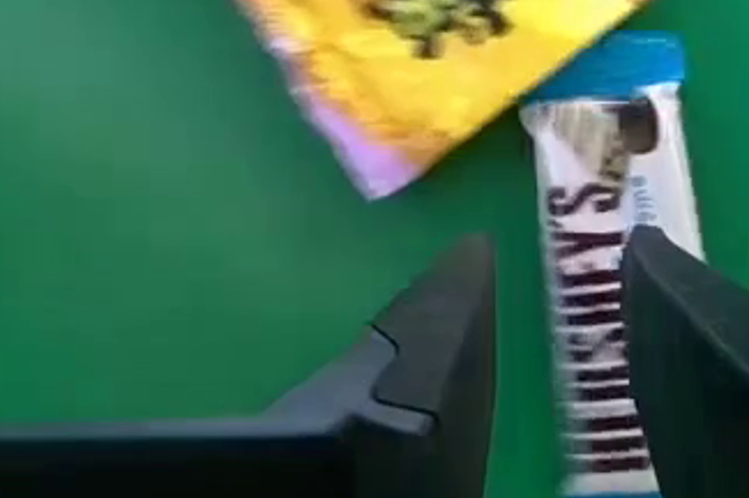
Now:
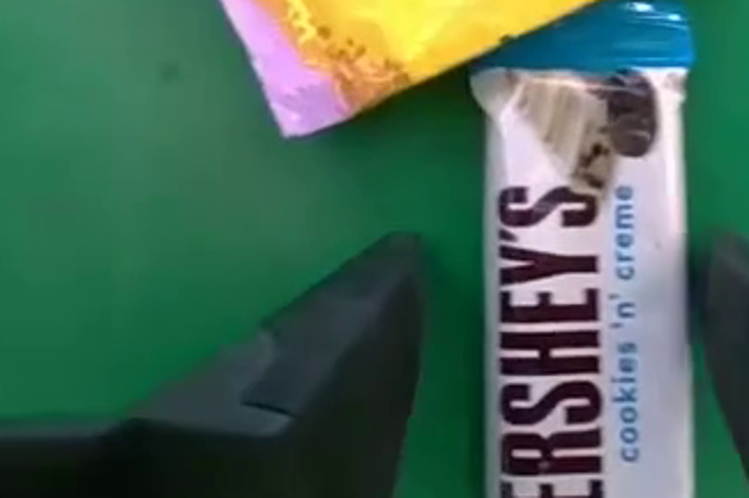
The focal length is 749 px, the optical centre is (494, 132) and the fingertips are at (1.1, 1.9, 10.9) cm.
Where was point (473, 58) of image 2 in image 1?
[499, 112]
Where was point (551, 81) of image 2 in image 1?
[575, 105]
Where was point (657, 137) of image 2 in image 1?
[660, 136]
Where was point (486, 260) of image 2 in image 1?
[543, 246]
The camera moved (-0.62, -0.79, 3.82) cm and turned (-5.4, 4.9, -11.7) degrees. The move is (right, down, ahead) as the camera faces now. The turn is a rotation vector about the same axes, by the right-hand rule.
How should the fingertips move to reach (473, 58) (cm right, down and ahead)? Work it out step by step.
Match in image 1: (499, 112)
Lens distortion: small
Without the rotation = (499, 112) rotated by (5.4, -4.9, 11.7) degrees = (446, 36)
Disparity in x = 446 - 473 = -27 px
Pixels from centre = 446 - 494 = -48 px
Depth = (focal length * move right - pixels from centre * move ahead) / disparity = (749 * (-0.62) - (-48) * 3.82) / (-27) = (-464.38 - (-183.36)) / (-27) = -281.02 / (-27) = 10.4 cm
Right of the camera = (x - centre x) * depth / focal length = (473 - 494) * 10.4 / 749 = -0.3 cm
Down from the camera = (y - centre y) * depth / focal length = (58 - 132) * 10.4 / 749 = -1.0 cm
Offset = (right, down, depth) - fingertips = (-0.3, -1.0, 10.4) - (1.1, 1.9, 10.9) = (-1.4, -2.9, -0.5) cm
If I closed now, would that point be between the fingertips? no
